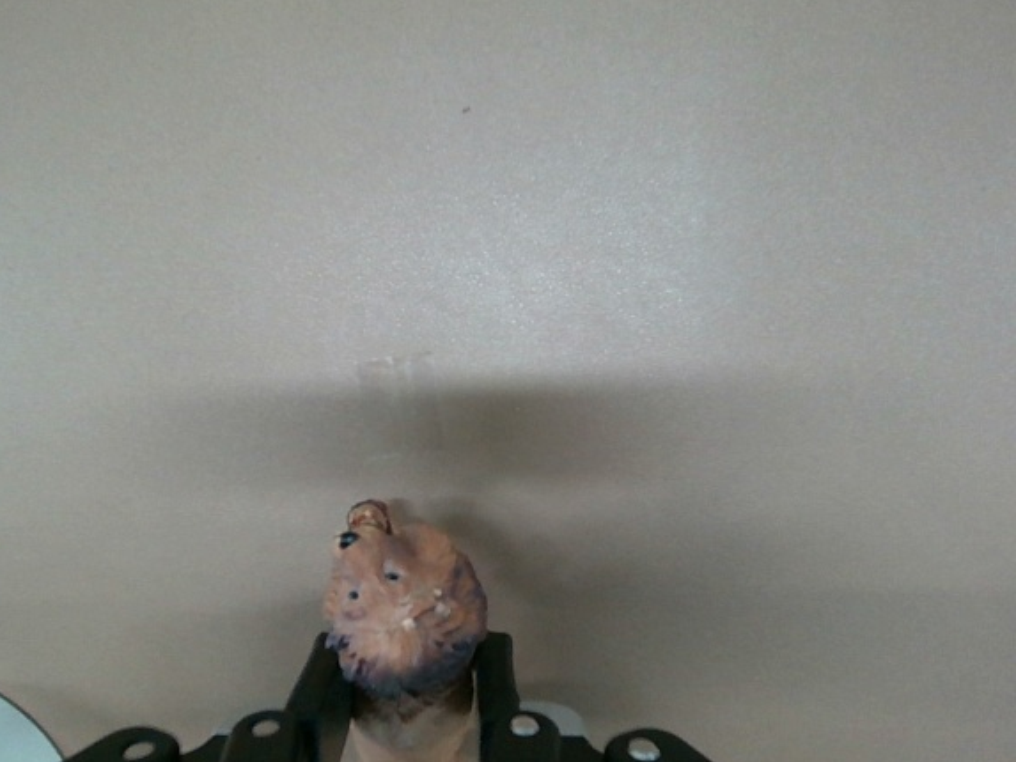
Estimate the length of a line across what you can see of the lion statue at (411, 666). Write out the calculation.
True size ≈ 2.8 cm
Edges: (339, 666), (470, 666)
Apparent size = 470 − 339 = 131 px
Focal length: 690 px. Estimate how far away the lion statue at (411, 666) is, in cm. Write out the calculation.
Depth = focal length × true size / apparent size = 690 × 2.8 / 131 = 14.7 cm
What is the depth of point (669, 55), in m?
0.186
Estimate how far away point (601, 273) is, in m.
0.194
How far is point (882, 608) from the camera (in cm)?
20.0
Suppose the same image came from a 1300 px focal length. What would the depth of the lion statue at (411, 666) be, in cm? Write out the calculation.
Depth = focal length × true size / apparent size = 1300 × 2.8 / 131 = 27.8 cm
